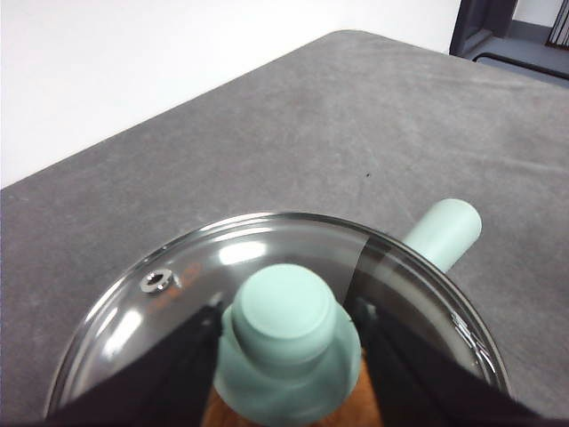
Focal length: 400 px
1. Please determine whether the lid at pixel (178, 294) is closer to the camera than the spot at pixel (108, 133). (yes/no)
Yes
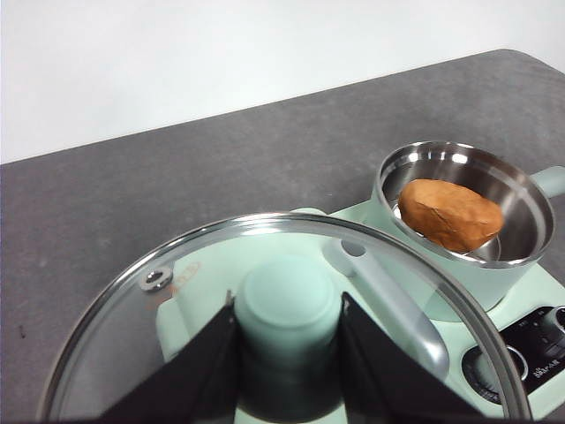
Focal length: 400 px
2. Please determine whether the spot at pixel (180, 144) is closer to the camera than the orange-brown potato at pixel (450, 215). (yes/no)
No
